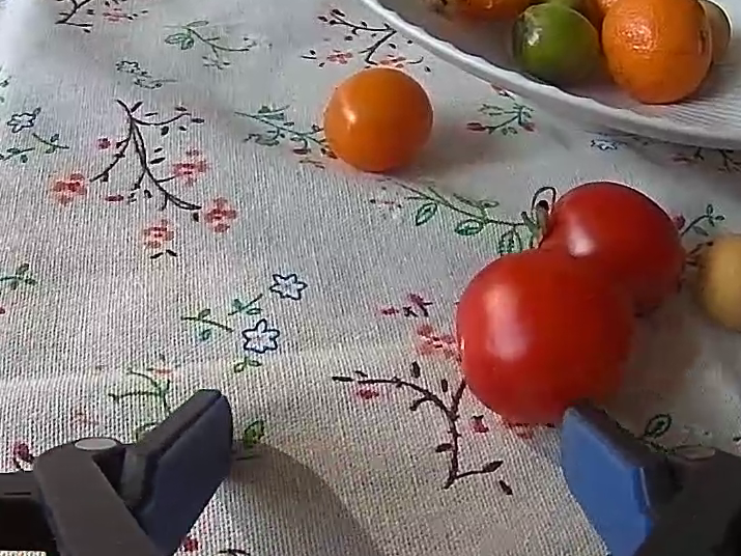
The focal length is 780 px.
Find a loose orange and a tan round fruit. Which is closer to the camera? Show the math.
Loose orange: at (376, 119), depth ~ 21.3 cm
Tan round fruit: at (738, 282), depth ~ 18.3 cm
Comparison: 18.3 < 21.3
Closer to the camera: tan round fruit
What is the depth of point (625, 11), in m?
0.25
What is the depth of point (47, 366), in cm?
16.3
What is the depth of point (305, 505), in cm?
14.8
